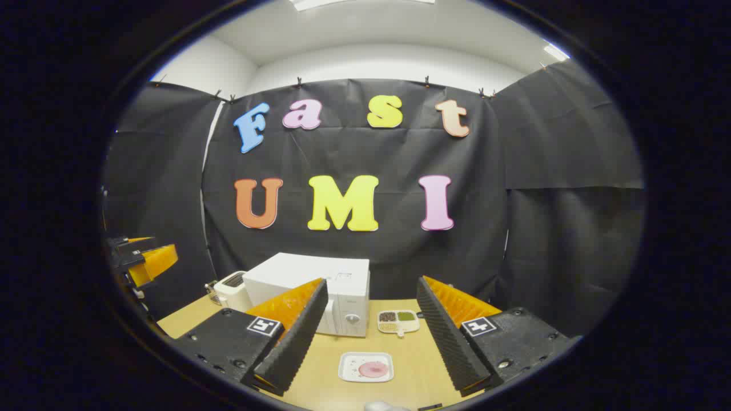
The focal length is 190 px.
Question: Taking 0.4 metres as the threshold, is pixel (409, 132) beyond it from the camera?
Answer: yes

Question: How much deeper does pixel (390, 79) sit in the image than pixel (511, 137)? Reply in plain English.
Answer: Looks like 0.113 metres.

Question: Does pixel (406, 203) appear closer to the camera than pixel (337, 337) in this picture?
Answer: no

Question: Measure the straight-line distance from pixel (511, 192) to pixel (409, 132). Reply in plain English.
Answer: Straight line: 0.712 metres.

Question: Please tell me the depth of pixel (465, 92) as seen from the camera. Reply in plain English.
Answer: Roughly 0.828 metres from the viewpoint.

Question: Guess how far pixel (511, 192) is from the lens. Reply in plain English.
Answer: Maybe 0.818 metres.

